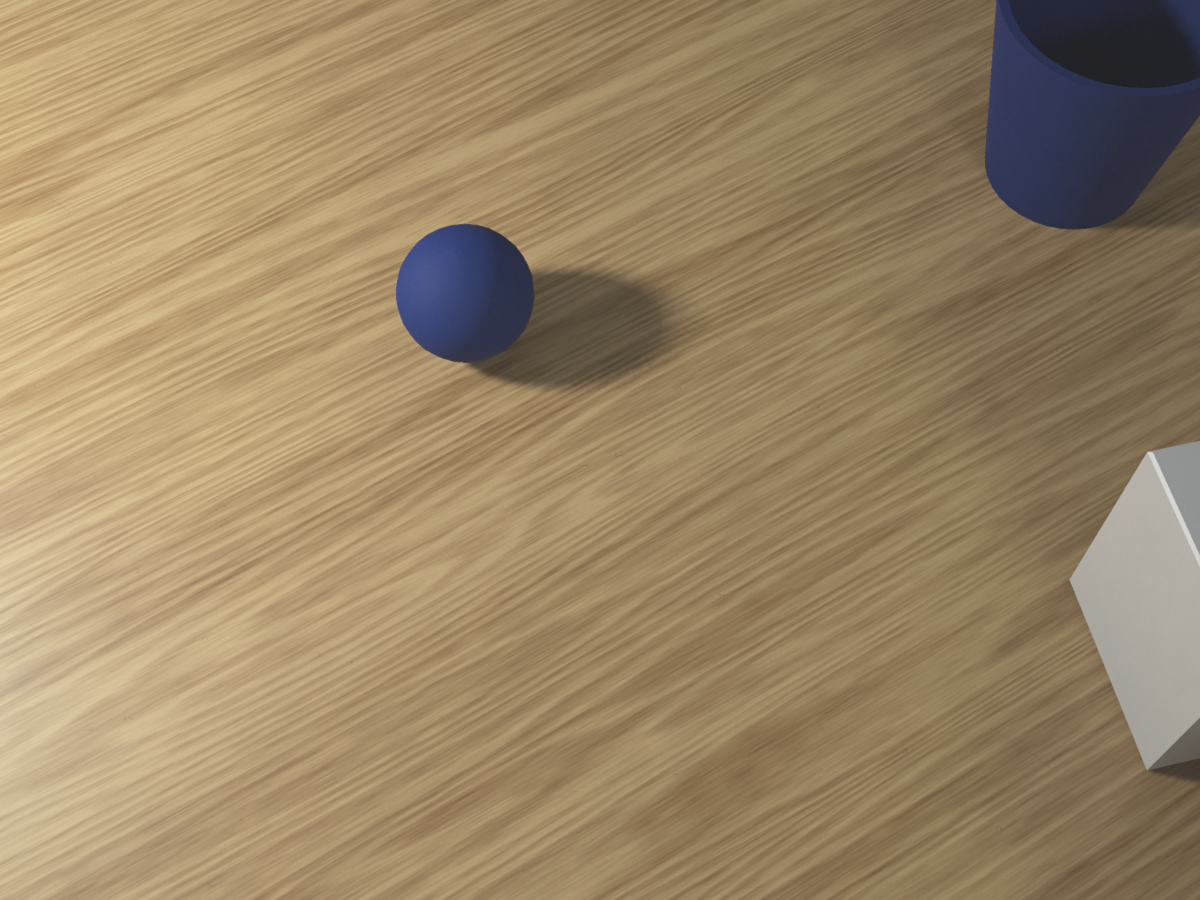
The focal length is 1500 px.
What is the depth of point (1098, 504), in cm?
44.8
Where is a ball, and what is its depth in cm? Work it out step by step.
Location: (465, 293)
Opposite edges: (465, 224), (465, 362)
Size in the image = 362 - 224 = 138 px
Physical size ≈ 4.2 cm
Depth = focal length · physical size / size in the image = 1500 · 4.2 / 138 = 45.7 cm
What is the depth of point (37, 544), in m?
0.451
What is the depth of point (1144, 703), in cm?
40.1
